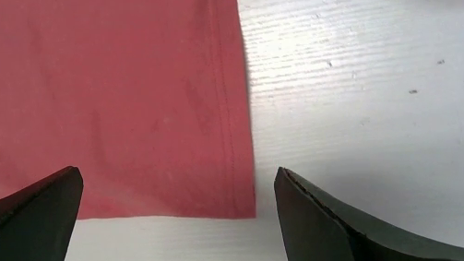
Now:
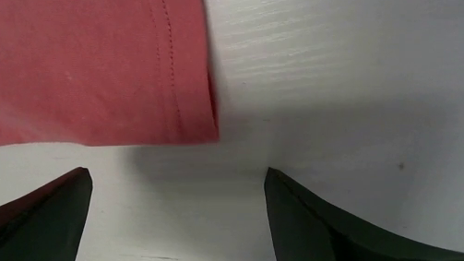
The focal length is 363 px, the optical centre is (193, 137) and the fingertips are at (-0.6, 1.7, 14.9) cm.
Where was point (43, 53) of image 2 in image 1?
[156, 163]
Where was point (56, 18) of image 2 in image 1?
[169, 144]
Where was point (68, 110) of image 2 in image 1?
[167, 195]
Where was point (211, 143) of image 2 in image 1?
[252, 218]
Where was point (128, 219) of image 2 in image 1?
out of view
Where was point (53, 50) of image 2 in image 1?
[163, 161]
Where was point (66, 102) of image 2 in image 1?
[167, 191]
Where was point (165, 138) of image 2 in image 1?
[225, 214]
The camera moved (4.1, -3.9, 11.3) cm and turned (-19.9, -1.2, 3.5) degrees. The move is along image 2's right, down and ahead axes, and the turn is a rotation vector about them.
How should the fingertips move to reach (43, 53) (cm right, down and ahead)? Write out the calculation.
Match in image 1: (156, 163)
Lens distortion: small
Without the rotation = (156, 163) rotated by (19.9, 1.2, -3.5) degrees = (160, 37)
Disparity in x = 160 - 43 = 117 px
Pixels from centre = 160 - 193 = -33 px
Depth = (focal length * move right - pixels from centre * move ahead) / disparity = (363 * 4.1 - (-33) * 11.3) / 117 = (1488.3 - (-372.9)) / 117 = 1861.2 / 117 = 15.9 cm
Right of the camera = (x - centre x) * depth / focal length = (43 - 193) * 15.9 / 363 = -6.6 cm
Down from the camera = (y - centre y) * depth / focal length = (53 - 137) * 15.9 / 363 = -3.7 cm
Offset = (right, down, depth) - fingertips = (-6.6, -3.7, 15.9) - (-0.6, 1.7, 14.9) = (-6.0, -5.4, 1.0) cm
Would the fingertips close on that exact spot? no
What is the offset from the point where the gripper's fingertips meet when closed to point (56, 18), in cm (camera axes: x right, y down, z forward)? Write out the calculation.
Match in image 1: (169, 144)
Lens distortion: small
Without the rotation = (169, 144) rotated by (19.9, 1.2, -3.5) degrees = (172, 15)
Disparity in x = 172 - 56 = 116 px
Pixels from centre = 172 - 193 = -21 px
Depth = (focal length * move right - pixels from centre * move ahead) / disparity = (363 * 4.1 - (-21) * 11.3) / 116 = (1488.3 - (-237.3)) / 116 = 1725.6 / 116 = 14.9 cm
Right of the camera = (x - centre x) * depth / focal length = (56 - 193) * 14.9 / 363 = -5.6 cm
Down from the camera = (y - centre y) * depth / focal length = (18 - 137) * 14.9 / 363 = -4.9 cm
Offset = (right, down, depth) - fingertips = (-5.6, -4.9, 14.9) - (-0.6, 1.7, 14.9) = (-5.0, -6.6, 0.0) cm
Would the fingertips close on that exact spot? no
